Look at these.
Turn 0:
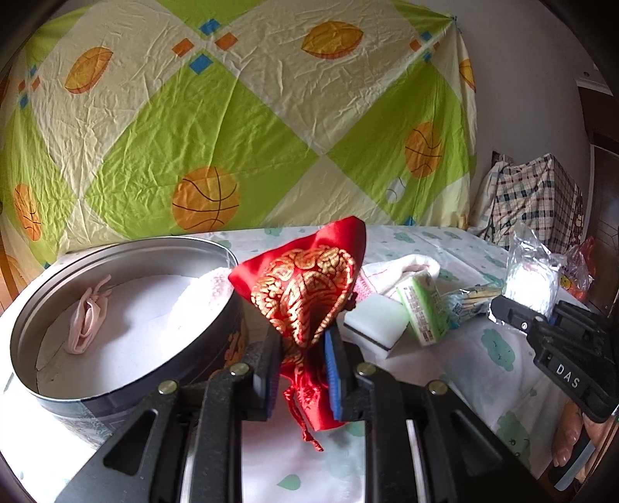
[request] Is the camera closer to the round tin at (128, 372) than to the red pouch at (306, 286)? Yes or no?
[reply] No.
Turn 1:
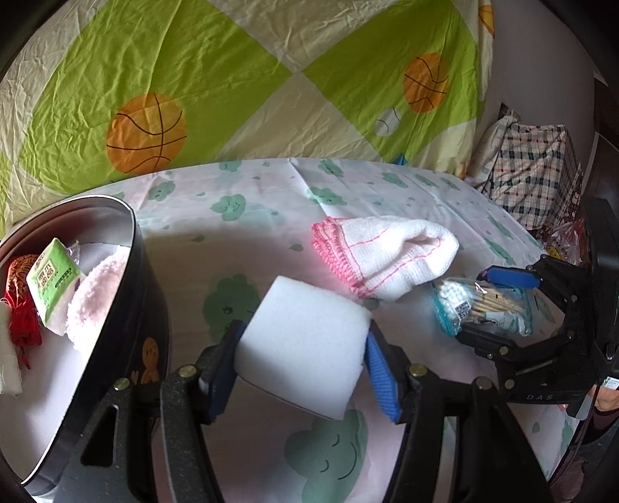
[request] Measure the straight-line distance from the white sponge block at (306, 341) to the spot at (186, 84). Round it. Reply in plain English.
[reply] approx 37 centimeters
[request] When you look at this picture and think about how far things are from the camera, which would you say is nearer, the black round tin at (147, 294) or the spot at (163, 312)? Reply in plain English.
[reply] The black round tin at (147, 294) is nearer the lens.
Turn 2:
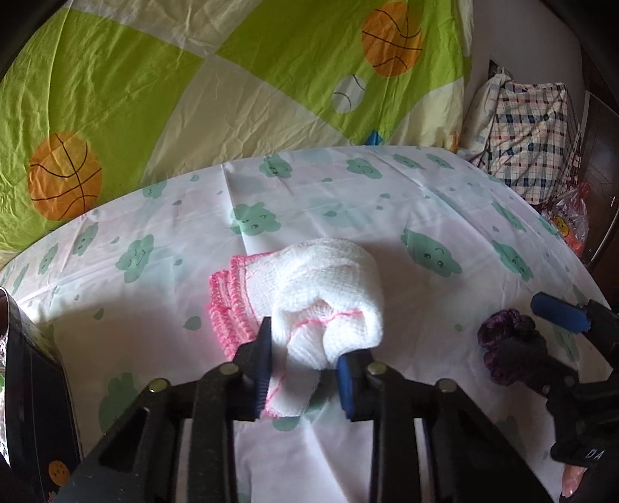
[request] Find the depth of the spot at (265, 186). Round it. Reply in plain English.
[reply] 27 centimeters from the camera.
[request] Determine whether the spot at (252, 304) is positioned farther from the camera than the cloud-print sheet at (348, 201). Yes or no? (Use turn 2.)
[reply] No.
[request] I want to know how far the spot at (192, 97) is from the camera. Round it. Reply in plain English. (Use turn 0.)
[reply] It's 33 centimeters away.
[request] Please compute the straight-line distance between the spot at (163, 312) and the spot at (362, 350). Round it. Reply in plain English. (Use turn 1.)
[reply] The distance is about 13 centimeters.
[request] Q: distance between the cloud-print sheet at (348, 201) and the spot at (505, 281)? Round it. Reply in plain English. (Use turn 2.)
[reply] Roughly 18 centimeters in a straight line.
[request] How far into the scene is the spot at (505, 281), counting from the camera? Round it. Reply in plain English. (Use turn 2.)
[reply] Estimated at 16 centimeters.
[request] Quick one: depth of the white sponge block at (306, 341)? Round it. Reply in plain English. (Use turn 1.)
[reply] Looks like 10 centimeters.
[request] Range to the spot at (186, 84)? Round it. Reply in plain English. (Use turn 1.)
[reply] It's 24 centimeters away.
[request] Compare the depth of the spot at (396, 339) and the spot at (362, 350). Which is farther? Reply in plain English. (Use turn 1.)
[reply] The farther one is the spot at (396, 339).
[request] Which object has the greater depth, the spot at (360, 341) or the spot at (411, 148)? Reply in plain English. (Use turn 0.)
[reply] It would be the spot at (411, 148).
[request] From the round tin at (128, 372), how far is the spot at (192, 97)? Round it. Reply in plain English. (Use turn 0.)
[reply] Straight line: 46 centimeters.
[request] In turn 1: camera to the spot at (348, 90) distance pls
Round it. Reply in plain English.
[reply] It's 34 centimeters away.
